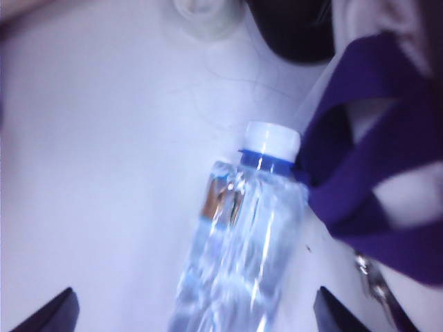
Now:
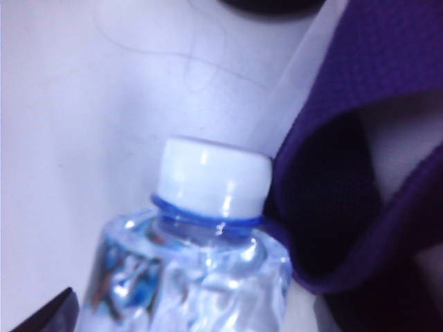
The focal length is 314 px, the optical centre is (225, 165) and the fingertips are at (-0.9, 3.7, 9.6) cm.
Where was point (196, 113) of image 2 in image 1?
[257, 113]
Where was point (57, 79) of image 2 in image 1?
[175, 91]
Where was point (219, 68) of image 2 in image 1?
[272, 90]
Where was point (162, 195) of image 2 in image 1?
[246, 147]
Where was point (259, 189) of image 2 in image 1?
[296, 148]
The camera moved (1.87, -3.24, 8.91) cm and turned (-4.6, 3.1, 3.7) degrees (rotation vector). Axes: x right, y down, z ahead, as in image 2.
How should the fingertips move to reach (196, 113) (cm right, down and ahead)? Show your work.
Same point in image 1: (257, 113)
Lens distortion: small
Corrected for the turn = (257, 113) rotated by (4.6, -3.1, -3.7) degrees = (236, 86)
Disparity in x = 236 - 196 = 40 px
Pixels from centre = 236 - 225 = 11 px
Depth = (focal length × move right - pixels from centre × move ahead) / disparity = (314 × 1.87 - 11 × 8.91) / 40 = (587.18 - 98.01) / 40 = 489.17 / 40 = 12.2 cm
Right of the camera = (x - centre x) × depth / focal length = (196 - 225) × 12.2 / 314 = -1.1 cm
Down from the camera = (y - centre y) × depth / focal length = (113 - 165) × 12.2 / 314 = -2.0 cm
Offset = (right, down, depth) - fingertips = (-1.1, -2.0, 12.2) - (-0.9, 3.7, 9.6) = (-0.2, -5.7, 2.6) cm
Between the fingers? no
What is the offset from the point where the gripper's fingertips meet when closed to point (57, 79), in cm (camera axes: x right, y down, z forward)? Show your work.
Same point in image 1: (175, 91)
Lens distortion: small
Corrected for the turn = (175, 91) rotated by (4.6, -3.1, -3.7) degrees = (150, 67)
Disparity in x = 150 - 57 = 93 px
Pixels from centre = 150 - 225 = -75 px
Depth = (focal length × move right - pixels from centre × move ahead) / disparity = (314 × 1.87 - (-75) × 8.91) / 93 = (587.18 - (-668.25)) / 93 = 1255.43 / 93 = 13.5 cm
Right of the camera = (x - centre x) × depth / focal length = (57 - 225) × 13.5 / 314 = -7.2 cm
Down from the camera = (y - centre y) × depth / focal length = (79 - 165) × 13.5 / 314 = -3.7 cm
Offset = (right, down, depth) - fingertips = (-7.2, -3.7, 13.5) - (-0.9, 3.7, 9.6) = (-6.3, -7.4, 3.9) cm
Between the fingers? no
